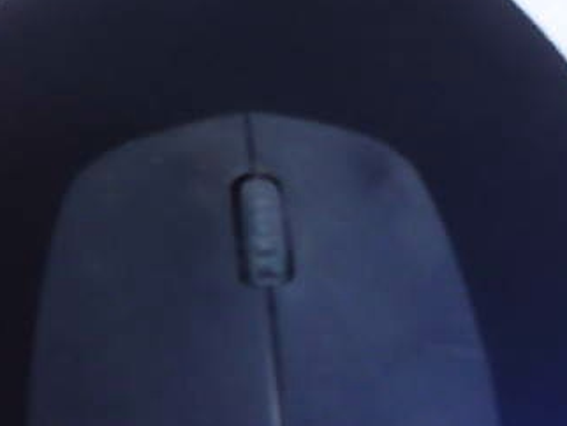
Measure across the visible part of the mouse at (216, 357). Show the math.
Real size ≈ 5.9 cm
Edges: (32, 357), (486, 357)
Size in the image = 486 - 32 = 454 px
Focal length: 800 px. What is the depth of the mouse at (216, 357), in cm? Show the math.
Depth = focal length × real size / size in the image = 800 × 5.9 / 454 = 10.4 cm
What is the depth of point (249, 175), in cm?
11.2
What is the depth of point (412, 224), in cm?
11.6
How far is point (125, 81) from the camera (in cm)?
17.8
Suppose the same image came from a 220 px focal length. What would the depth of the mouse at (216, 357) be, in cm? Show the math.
Depth = focal length × real size / size in the image = 220 × 5.9 / 454 = 2.9 cm
